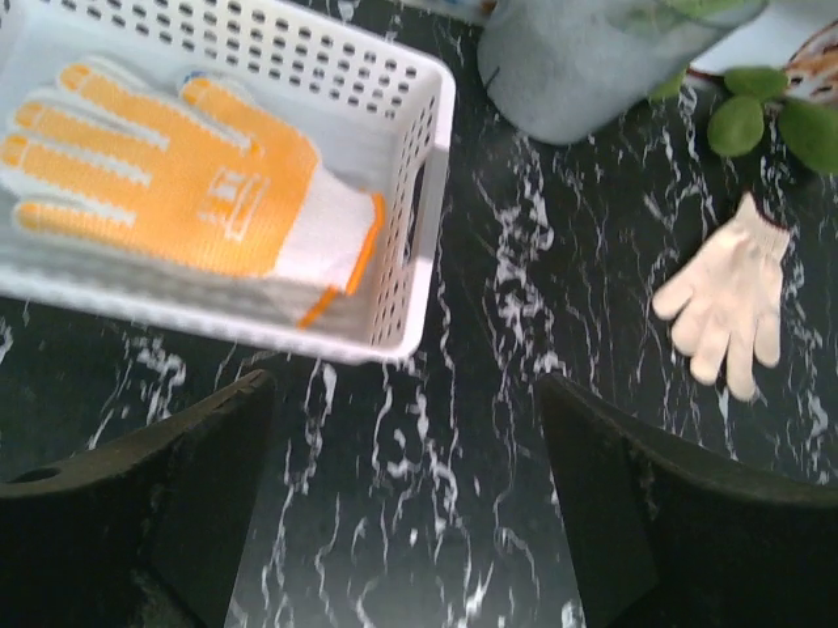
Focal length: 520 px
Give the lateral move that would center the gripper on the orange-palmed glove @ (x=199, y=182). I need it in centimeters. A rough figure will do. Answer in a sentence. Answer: I need to move sideways to line up with the orange-palmed glove @ (x=199, y=182), and the move is 13 centimeters left.
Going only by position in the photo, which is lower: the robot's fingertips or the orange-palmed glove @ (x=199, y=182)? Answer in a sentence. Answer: The robot's fingertips are lower in the photo.
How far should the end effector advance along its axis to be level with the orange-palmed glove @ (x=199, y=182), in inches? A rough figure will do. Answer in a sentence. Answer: Counting only the direction the gripper points, the orange-palmed glove @ (x=199, y=182) is ahead of the jaw tips by 8 inches.
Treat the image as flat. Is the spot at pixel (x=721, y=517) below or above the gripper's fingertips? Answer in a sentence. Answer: The spot at pixel (x=721, y=517) appears below the gripper's fingertips in the image.
